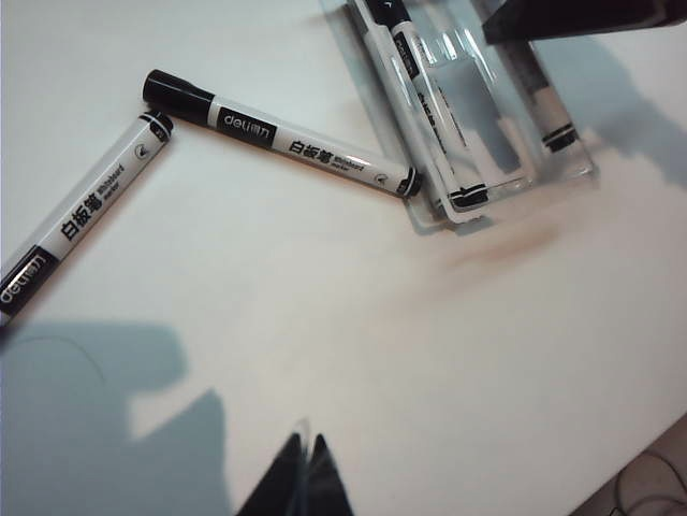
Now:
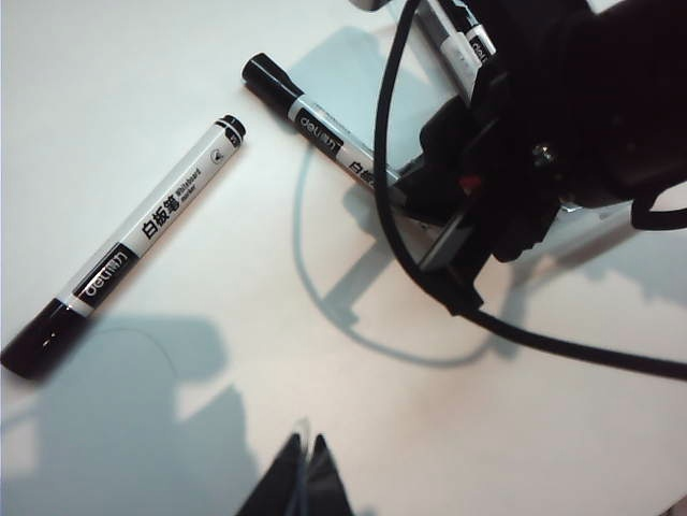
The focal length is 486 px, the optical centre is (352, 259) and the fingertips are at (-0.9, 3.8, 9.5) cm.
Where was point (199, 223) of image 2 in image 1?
[126, 223]
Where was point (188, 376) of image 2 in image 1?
[140, 388]
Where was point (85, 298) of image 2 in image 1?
[1, 305]
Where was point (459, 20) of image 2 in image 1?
[387, 14]
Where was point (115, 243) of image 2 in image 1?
[32, 246]
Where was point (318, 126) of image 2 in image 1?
[245, 119]
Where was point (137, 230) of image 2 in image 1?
[56, 231]
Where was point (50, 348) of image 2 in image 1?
out of view
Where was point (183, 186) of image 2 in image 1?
[105, 184]
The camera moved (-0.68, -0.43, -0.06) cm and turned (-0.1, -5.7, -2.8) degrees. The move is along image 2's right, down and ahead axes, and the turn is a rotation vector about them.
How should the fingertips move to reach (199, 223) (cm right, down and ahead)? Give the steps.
Match in image 1: (126, 223)
Lens distortion: small, but the point shifts too little to triangulate reliably
Depth ≈ 23.3 cm
Right of the camera = (x - centre x) × depth / focal length = (199 - 352) × 23.3 / 486 = -7.3 cm
Down from the camera = (y - centre y) × depth / focal length = (223 - 259) × 23.3 / 486 = -1.7 cm
Offset = (right, down, depth) - fingertips = (-7.3, -1.7, 23.3) - (-0.9, 3.8, 9.5) = (-6.4, -5.5, 13.8) cm
Is that point where the fingertips would close? no
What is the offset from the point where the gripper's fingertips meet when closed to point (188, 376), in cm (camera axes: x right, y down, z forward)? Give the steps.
Match in image 1: (140, 388)
Lens distortion: small
Without the rotation = (140, 388) rotated by (0.1, 5.7, 2.8) degrees = (190, 373)
Parallax in y = 373 - 376 = -3 px, too small to triangulate
Depth ≈ 21.4 cm
Right of the camera = (x - centre x) × depth / focal length = (188 - 352) × 21.4 / 486 = -7.2 cm
Down from the camera = (y - centre y) × depth / focal length = (376 - 259) × 21.4 / 486 = 5.2 cm
Offset = (right, down, depth) - fingertips = (-7.2, 5.2, 21.4) - (-0.9, 3.8, 9.5) = (-6.3, 1.4, 11.9) cm
Is that point where the fingertips would close? no
